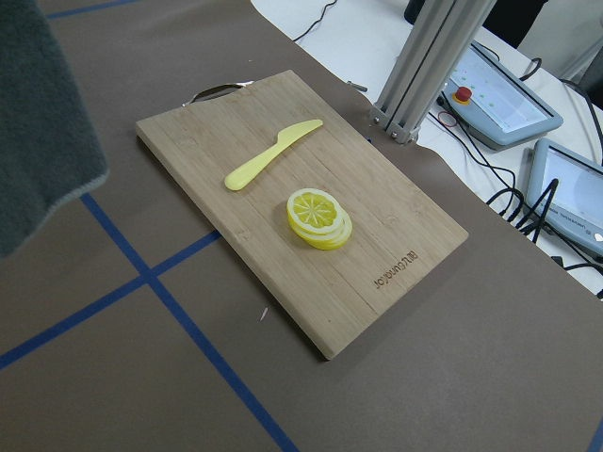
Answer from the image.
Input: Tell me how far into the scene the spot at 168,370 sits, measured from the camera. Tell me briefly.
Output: Maybe 35.8 cm.
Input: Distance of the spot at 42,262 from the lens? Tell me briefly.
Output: Close to 38.4 cm.
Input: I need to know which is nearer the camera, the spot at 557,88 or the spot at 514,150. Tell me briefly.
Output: The spot at 514,150, it seems.
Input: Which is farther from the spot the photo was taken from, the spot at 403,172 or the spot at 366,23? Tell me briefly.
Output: The spot at 366,23 is further away.
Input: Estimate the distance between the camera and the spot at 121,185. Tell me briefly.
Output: Estimated at 45.1 cm.
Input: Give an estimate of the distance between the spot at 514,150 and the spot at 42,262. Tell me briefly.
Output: I'd say 80.1 cm.
